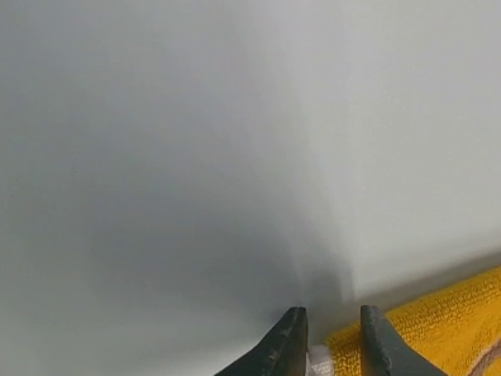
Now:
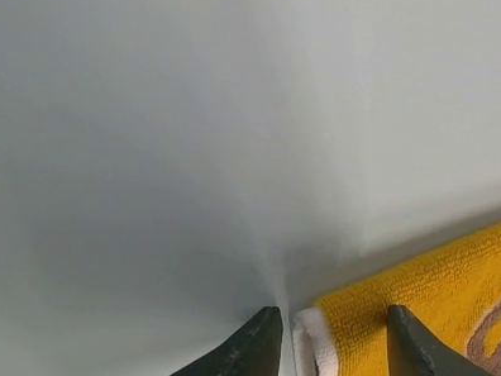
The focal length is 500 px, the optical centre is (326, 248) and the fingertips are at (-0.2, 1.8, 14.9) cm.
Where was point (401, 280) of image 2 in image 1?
[405, 321]
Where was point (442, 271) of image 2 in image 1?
[444, 314]
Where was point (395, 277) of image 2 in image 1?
[399, 318]
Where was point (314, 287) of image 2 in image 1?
[325, 322]
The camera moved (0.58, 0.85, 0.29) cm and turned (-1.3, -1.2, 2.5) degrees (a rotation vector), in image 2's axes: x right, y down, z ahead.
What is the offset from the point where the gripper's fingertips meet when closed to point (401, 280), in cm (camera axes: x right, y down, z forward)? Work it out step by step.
In image 1: (405, 321)
Lens distortion: small
Without the rotation = (405, 321) rotated by (1.3, 1.2, -2.5) degrees = (418, 306)
Parallax in y = 306 - 280 = 26 px
Pixels from centre = 306 - 248 = 58 px
Depth = (focal length * move down - pixels from centre * move ahead) / parallax = (500 * 0.85 - 58 * 0.29) / 26 = (425 - 16.82) / 26 = 408.18 / 26 = 15.7 cm
Right of the camera = (x - centre x) * depth / focal length = (401 - 326) * 15.7 / 500 = 2.4 cm
Down from the camera = (y - centre y) * depth / focal length = (280 - 248) * 15.7 / 500 = 1.0 cm
Offset = (right, down, depth) - fingertips = (2.4, 1.0, 15.7) - (-0.2, 1.8, 14.9) = (2.6, -0.8, 0.8) cm
If I closed now, would that point be between the fingertips? maybe
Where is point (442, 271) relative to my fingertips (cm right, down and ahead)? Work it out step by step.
In image 1: (444, 314)
Lens distortion: small
Without the rotation = (444, 314) rotated by (1.3, 1.2, -2.5) degrees = (457, 297)
Parallax in y = 297 - 271 = 26 px
Pixels from centre = 297 - 248 = 49 px
Depth = (focal length * move down - pixels from centre * move ahead) / parallax = (500 * 0.85 - 49 * 0.29) / 26 = (425 - 14.21) / 26 = 410.79 / 26 = 15.8 cm
Right of the camera = (x - centre x) * depth / focal length = (442 - 326) * 15.8 / 500 = 3.7 cm
Down from the camera = (y - centre y) * depth / focal length = (271 - 248) * 15.8 / 500 = 0.7 cm
Offset = (right, down, depth) - fingertips = (3.7, 0.7, 15.8) - (-0.2, 1.8, 14.9) = (3.9, -1.1, 0.9) cm
If I closed now, would that point be between the fingertips? maybe
